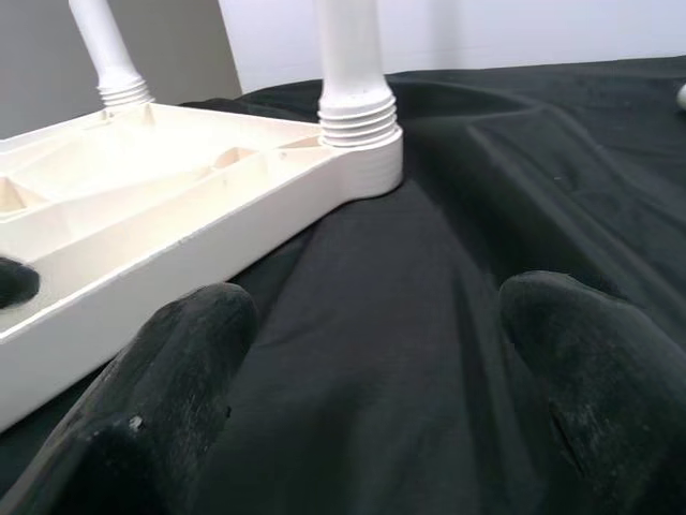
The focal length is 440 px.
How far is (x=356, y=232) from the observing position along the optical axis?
236 millimetres

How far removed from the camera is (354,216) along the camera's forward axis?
0.251m

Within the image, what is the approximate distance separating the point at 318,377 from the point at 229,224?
86mm

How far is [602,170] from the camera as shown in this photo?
0.794 feet

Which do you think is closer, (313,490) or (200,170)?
(313,490)

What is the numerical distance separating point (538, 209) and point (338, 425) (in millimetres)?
137

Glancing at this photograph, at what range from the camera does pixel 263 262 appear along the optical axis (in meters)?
0.227

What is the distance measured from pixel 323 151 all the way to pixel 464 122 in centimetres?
10.2

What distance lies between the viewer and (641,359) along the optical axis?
0.206 ft

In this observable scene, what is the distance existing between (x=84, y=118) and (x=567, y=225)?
42.5 centimetres

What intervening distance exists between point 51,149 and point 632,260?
417mm

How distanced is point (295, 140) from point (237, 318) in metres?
0.213

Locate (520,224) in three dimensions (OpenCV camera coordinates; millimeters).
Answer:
(85, -12, 206)

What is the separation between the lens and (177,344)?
69mm

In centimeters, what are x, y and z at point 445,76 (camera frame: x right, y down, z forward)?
(11.3, -18.9, 46.9)

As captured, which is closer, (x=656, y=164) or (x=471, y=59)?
(x=656, y=164)

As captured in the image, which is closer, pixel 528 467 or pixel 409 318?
pixel 528 467

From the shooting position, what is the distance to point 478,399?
140 millimetres

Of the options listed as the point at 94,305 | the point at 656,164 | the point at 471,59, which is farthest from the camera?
the point at 471,59

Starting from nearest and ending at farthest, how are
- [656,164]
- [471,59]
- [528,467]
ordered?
[528,467]
[656,164]
[471,59]

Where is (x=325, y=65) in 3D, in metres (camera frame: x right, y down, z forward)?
(-0.009, -0.103, 0.241)

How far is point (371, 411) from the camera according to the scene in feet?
0.462

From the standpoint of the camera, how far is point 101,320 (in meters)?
0.168
